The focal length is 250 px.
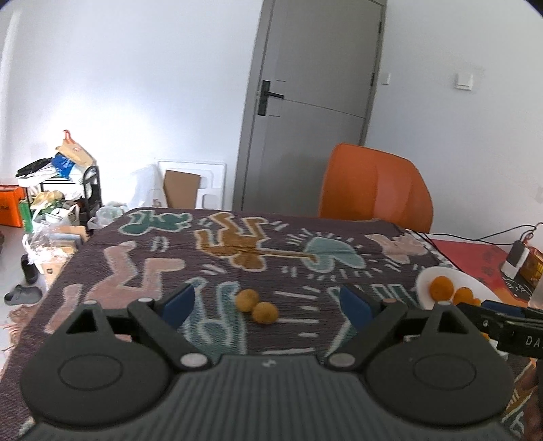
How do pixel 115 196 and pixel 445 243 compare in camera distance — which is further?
pixel 115 196

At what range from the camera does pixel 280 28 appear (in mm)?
1255

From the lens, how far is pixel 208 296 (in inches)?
11.35

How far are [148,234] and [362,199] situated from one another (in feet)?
2.241

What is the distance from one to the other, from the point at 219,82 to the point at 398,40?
4.082 feet

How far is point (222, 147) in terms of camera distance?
5.200 ft

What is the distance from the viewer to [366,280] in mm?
369

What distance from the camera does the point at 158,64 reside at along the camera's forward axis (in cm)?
125.4

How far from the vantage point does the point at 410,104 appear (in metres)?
1.188

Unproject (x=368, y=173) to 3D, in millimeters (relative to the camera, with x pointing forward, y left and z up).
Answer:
(810, -345, 185)

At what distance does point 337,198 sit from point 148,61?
1.461 m

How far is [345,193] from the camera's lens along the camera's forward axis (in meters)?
0.769

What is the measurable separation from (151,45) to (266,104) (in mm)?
892

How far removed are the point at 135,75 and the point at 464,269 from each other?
1891 mm

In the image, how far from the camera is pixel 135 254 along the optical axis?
33.5 cm

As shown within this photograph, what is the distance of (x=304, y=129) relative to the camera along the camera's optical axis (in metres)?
1.607

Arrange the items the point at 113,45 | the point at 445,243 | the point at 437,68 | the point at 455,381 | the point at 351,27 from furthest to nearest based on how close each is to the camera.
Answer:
1. the point at 351,27
2. the point at 113,45
3. the point at 437,68
4. the point at 445,243
5. the point at 455,381

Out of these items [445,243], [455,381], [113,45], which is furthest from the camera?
[113,45]

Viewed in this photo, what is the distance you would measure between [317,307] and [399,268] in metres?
0.206

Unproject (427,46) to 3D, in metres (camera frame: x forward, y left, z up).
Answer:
(0.936, -0.900, 1.018)

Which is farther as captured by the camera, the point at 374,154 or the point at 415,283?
the point at 374,154

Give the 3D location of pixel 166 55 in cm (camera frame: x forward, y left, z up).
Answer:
(123.8, 64.7, 109.0)

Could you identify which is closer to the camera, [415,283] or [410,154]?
[415,283]
